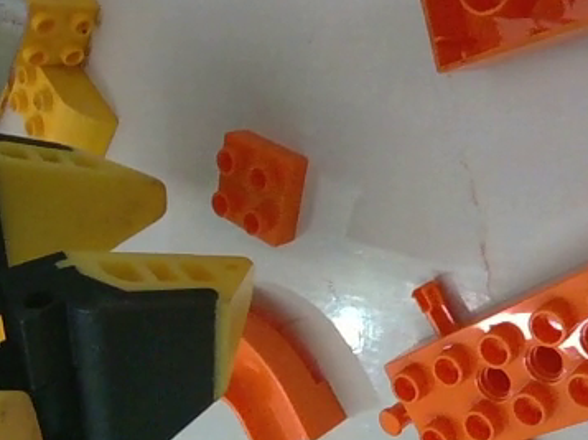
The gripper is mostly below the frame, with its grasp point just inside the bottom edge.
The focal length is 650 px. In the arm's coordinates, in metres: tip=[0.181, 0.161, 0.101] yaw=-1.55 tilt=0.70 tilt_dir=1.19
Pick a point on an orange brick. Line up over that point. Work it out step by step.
Orange brick: at (262, 173)
Going straight down, the gripper lands at: (550, 285)
Offset right in the picture ≈ -0.103 m
Offset up in the picture ≈ 0.013 m
Picture right, in the arm's axes = (cos(yaw), sin(yaw)) = (cos(-1.55), sin(-1.55)) = (0.021, -1.000)
Picture up, in the arm's axes = (-sin(yaw), cos(yaw)) = (1.000, 0.021)
Move = offset right × picture right + offset up × picture up = -0.103 × (0.021, -1.000) + 0.013 × (1.000, 0.021) = (0.011, 0.103) m
Goal = tip + move = (0.181, 0.161) + (0.011, 0.103) = (0.192, 0.264) m
Length of the move = √(0.011² + 0.103²) = 0.104 m
Lined up before the move (within 0.02 m)? 0.104 ≥ 0.02, so no
